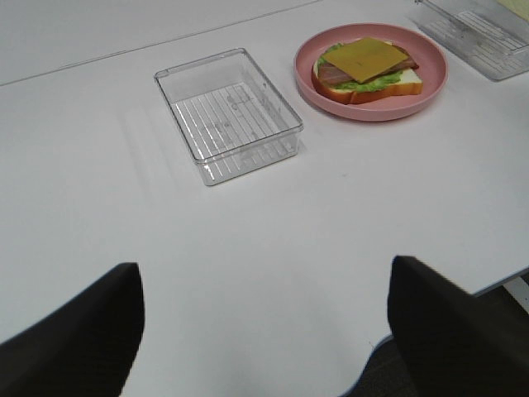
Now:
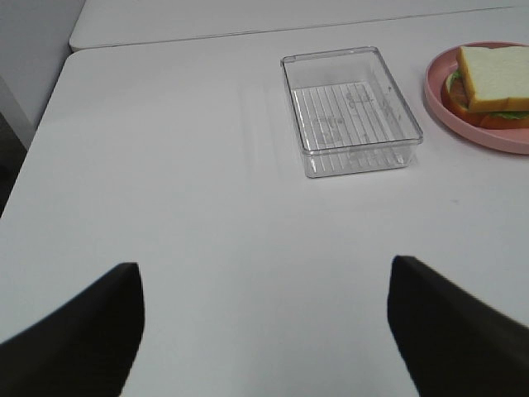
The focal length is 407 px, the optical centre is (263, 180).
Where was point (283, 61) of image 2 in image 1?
[157, 77]
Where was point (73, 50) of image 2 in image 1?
out of view
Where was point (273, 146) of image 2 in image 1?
[166, 164]
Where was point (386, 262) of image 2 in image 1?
[298, 247]
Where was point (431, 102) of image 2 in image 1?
[305, 90]
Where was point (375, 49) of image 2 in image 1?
[243, 50]
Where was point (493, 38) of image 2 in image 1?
[344, 22]
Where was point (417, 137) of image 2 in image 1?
[298, 125]
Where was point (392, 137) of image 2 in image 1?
[277, 129]
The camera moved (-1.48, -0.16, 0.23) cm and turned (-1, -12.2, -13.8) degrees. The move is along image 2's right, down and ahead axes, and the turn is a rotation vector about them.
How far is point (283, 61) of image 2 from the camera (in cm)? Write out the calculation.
In image 1: (157, 77)
Lens distortion: small
Corrected for the turn = (157, 77) rotated by (1, 12.2, 13.8) degrees = (272, 61)
Disparity in x = 272 - 283 = -11 px
Pixels from centre = 272 - 263 = 9 px
Depth = (focal length * move right - pixels from centre * move ahead) / disparity = (407 * (-1.48) - 9 * 0.23) / (-11) = (-602.36 - 2.07) / (-11) = -604.43 / (-11) = 54.9 cm
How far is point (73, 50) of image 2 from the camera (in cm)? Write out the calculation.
In image 1: out of view, so can't triangulate
Estimated depth: about 69.8 cm
